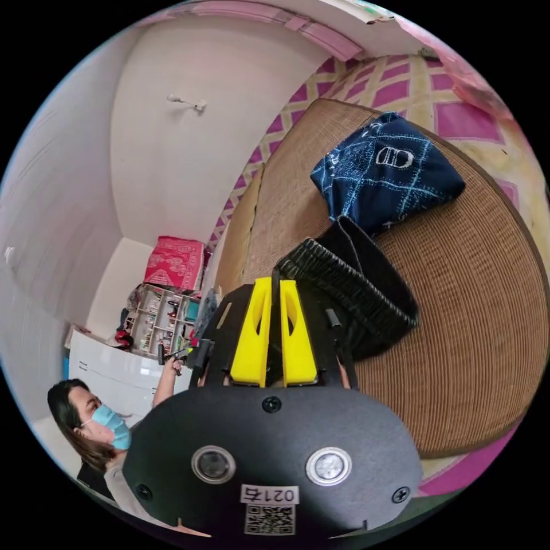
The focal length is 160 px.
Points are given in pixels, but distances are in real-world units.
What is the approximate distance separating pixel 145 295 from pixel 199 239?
5.905 feet

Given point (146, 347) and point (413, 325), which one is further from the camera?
point (146, 347)

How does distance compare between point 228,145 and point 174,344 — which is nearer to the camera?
point 228,145

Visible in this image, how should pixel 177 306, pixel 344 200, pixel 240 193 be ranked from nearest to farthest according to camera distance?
pixel 344 200, pixel 240 193, pixel 177 306

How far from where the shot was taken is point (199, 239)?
10.981 feet

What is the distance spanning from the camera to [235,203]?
2.525 metres

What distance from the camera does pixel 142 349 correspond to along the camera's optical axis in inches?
102.16

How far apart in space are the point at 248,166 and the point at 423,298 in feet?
8.142

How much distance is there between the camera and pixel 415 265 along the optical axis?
0.267 meters

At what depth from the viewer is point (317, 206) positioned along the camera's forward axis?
0.648 m

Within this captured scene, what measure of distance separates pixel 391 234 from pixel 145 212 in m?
3.872

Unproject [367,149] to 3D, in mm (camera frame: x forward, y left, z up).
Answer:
(331, -263, 385)

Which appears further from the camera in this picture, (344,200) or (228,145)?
(228,145)

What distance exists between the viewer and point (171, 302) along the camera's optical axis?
3226 millimetres

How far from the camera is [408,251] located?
0.936 ft

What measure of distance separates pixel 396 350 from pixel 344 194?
1.350 ft

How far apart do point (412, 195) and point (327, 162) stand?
374 millimetres

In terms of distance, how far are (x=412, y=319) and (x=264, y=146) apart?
7.785 ft

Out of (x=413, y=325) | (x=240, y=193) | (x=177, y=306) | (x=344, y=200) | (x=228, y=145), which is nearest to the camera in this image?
(x=413, y=325)

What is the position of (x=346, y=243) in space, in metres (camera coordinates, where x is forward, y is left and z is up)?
(0.353, -0.163, 0.093)

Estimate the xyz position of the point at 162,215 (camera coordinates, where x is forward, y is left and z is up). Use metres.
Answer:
(2.634, 2.274, 1.358)

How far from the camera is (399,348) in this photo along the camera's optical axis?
25.5 centimetres

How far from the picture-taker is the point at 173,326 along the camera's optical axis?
121.25 inches
